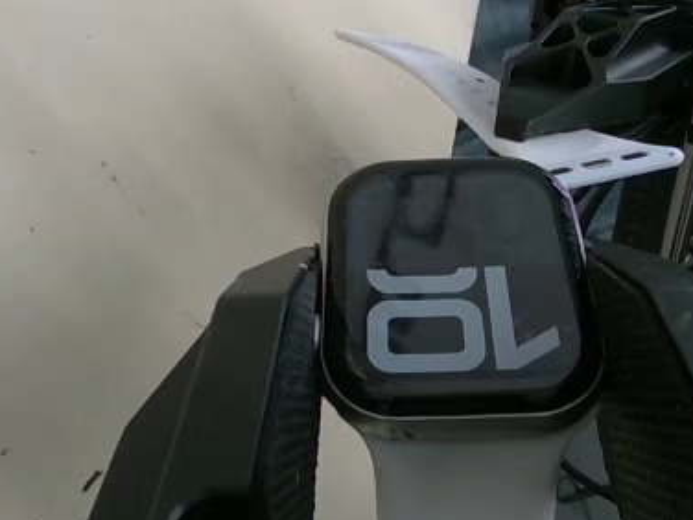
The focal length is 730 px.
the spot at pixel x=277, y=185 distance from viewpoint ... 9.6 in
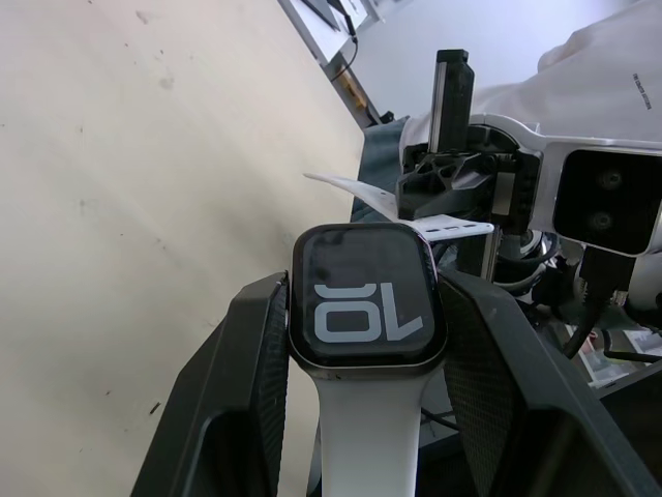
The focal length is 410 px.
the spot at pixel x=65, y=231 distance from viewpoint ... 6.8 in
